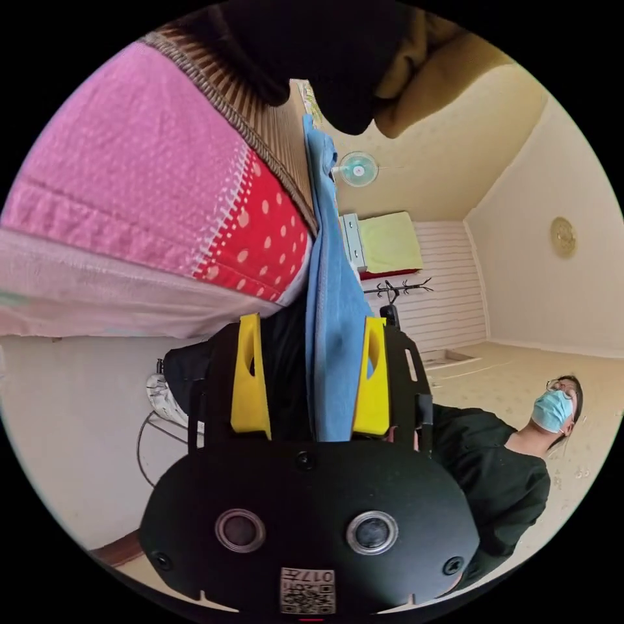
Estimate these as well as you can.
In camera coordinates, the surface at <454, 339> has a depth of 2.803 meters.
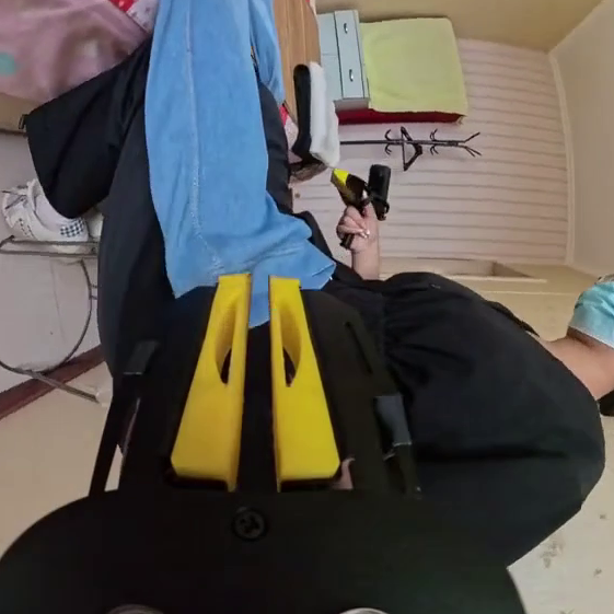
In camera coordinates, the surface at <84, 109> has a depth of 0.329 meters.
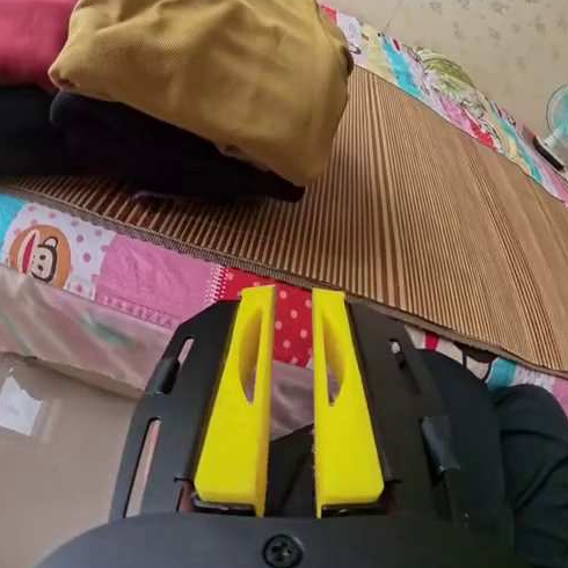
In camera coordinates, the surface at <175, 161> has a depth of 0.282 meters.
